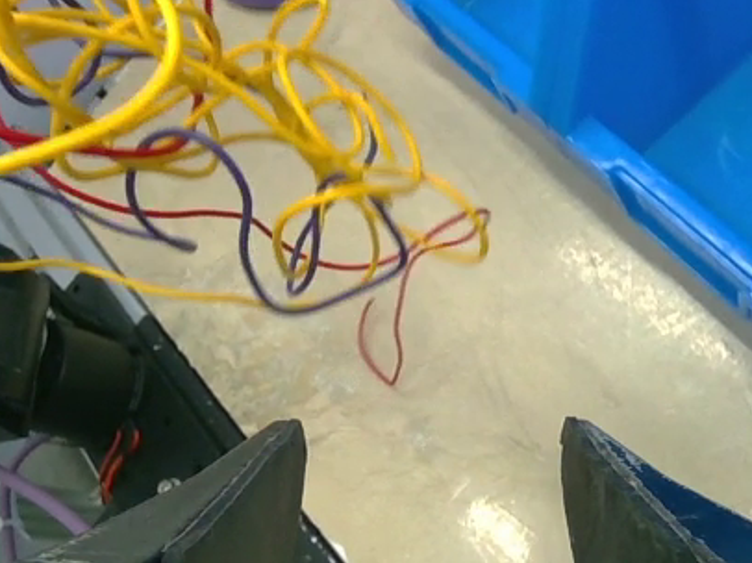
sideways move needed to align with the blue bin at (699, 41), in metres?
Just about 0.113 metres right.

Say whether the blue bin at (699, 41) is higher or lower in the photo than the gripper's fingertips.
The blue bin at (699, 41) is higher in the photo.

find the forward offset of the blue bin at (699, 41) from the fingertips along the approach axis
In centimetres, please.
About 21.5 centimetres, forward only.

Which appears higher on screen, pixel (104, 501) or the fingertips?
The fingertips are higher in the photo.

